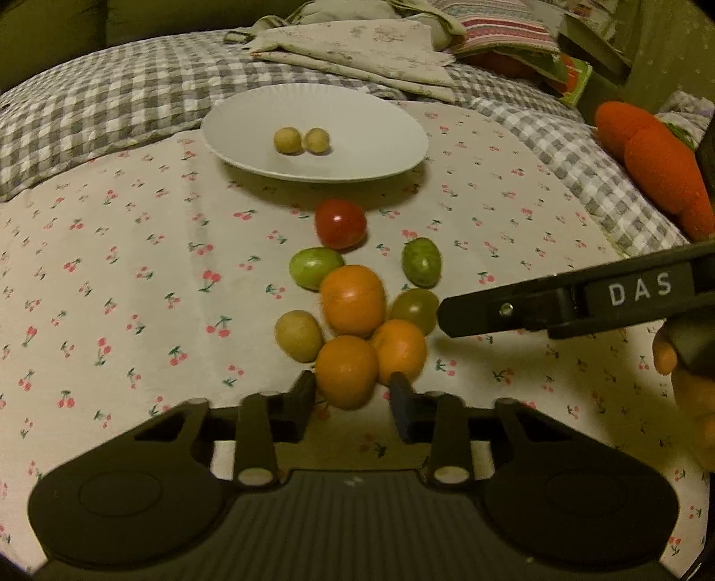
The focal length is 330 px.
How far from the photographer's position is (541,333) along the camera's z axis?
221 millimetres

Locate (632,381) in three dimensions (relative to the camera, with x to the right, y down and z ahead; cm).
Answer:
(24.0, 6.9, 20.5)

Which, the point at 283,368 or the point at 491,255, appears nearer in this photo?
the point at 283,368

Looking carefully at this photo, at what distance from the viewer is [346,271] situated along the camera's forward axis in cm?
18.3

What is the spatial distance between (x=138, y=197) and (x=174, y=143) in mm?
86

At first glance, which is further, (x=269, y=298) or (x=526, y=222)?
(x=526, y=222)

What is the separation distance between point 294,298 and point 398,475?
15.7 centimetres

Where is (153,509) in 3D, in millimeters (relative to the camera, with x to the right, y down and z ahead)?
(-37, 38, 44)

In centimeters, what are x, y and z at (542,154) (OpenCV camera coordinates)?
(25.0, -19.3, 35.7)

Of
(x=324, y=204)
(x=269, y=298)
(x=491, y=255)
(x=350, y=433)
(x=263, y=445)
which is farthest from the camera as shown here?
(x=491, y=255)

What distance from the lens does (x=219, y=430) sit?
0.088 m

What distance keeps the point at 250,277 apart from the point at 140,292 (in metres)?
0.077

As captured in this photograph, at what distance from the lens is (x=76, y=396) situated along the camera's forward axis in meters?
0.140

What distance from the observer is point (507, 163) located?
0.343 m

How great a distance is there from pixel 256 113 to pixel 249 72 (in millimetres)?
90

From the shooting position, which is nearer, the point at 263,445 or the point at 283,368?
the point at 263,445

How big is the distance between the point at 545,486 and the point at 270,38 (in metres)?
0.567

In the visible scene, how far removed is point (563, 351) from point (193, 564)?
256 mm

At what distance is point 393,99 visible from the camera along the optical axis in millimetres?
375

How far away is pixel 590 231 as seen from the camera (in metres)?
0.298

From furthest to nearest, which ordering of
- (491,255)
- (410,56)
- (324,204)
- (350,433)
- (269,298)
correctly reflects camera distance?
(410,56) → (491,255) → (324,204) → (269,298) → (350,433)

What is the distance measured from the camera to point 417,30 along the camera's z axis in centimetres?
43.5

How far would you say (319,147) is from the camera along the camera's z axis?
0.295 meters
